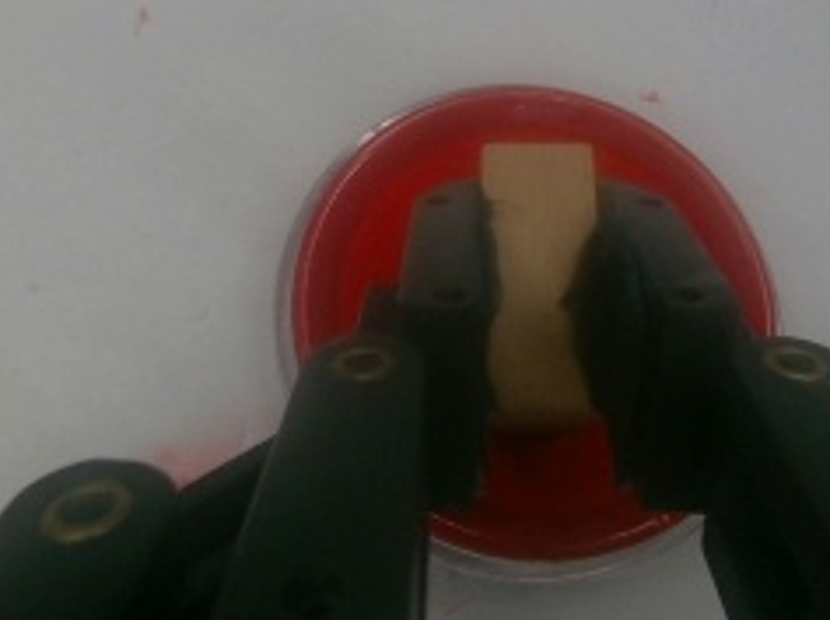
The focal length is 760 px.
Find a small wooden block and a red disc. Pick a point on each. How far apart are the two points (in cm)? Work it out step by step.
Small wooden block: pixel (534, 176), depth ~ 9.9 cm
Red disc: pixel (555, 513), depth ~ 10.5 cm
Difference in the image plane ~ 4.6 cm
Depth difference = 10.5 - 9.9 = 0.6 cm
Straight-line distance = sqrt(difference in the image plane**2 + depth difference**2) = sqrt(4.6**2 + 0.6**2) = 4.6 cm
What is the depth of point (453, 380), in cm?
7.7
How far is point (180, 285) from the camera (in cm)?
12.8
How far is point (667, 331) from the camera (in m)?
0.08
